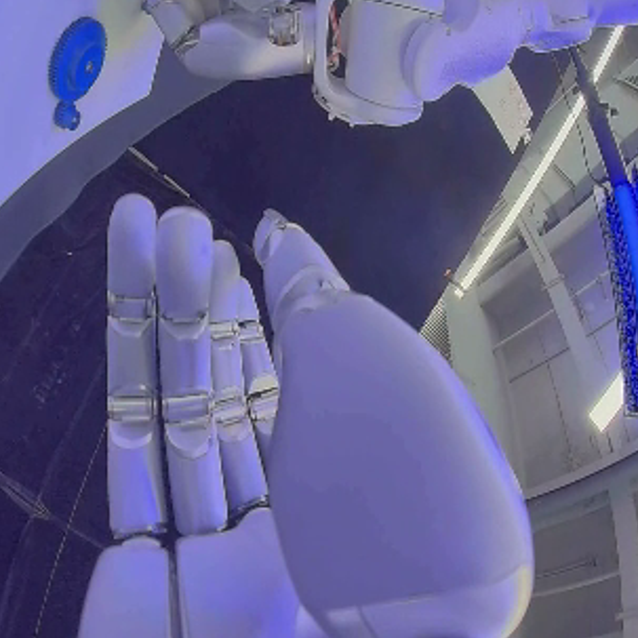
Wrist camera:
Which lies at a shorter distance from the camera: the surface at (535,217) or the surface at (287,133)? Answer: the surface at (287,133)
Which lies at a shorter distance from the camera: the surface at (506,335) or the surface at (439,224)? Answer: the surface at (439,224)
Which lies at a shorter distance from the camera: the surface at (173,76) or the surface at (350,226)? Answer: the surface at (173,76)
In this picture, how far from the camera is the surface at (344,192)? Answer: 40.1 inches
